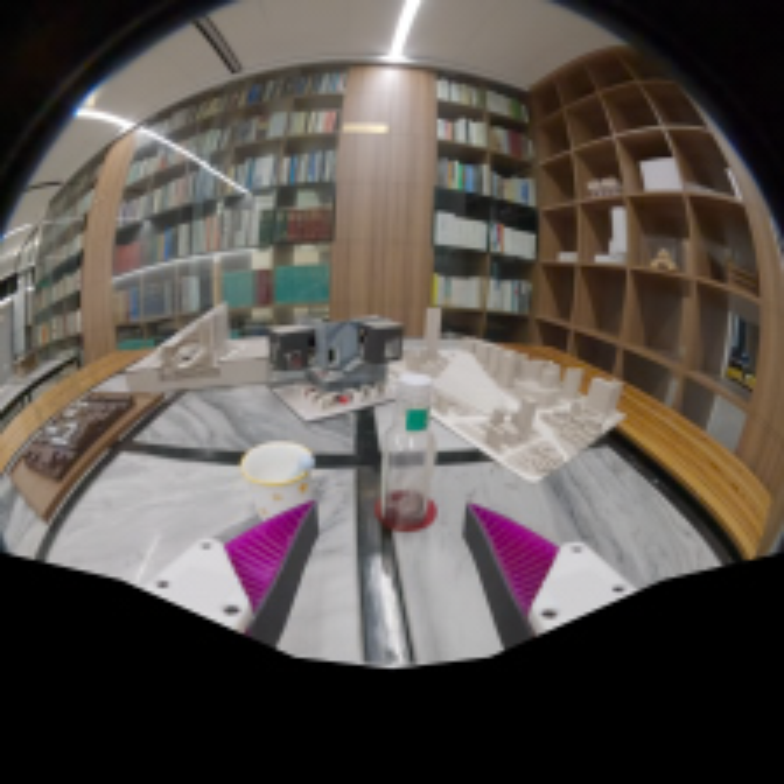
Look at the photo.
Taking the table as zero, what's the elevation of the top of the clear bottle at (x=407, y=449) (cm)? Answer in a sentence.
The top of the clear bottle at (x=407, y=449) is 20.8 cm above the table.
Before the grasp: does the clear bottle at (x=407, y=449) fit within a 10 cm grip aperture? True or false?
true
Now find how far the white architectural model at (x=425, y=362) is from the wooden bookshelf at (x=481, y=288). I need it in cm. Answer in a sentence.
In the real scene, the wooden bookshelf at (x=481, y=288) and the white architectural model at (x=425, y=362) are separated by 149.6 cm, point to point.
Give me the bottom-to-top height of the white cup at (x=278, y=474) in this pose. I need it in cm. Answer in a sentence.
The white cup at (x=278, y=474) stands 10.0 cm high.
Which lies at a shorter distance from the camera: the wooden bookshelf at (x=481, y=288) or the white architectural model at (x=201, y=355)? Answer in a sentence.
Of the white architectural model at (x=201, y=355) and the wooden bookshelf at (x=481, y=288), the one nearer the lens is the white architectural model.
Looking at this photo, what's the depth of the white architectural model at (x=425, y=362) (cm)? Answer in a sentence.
The distance between the lens and the white architectural model at (x=425, y=362) is 116.3 cm.
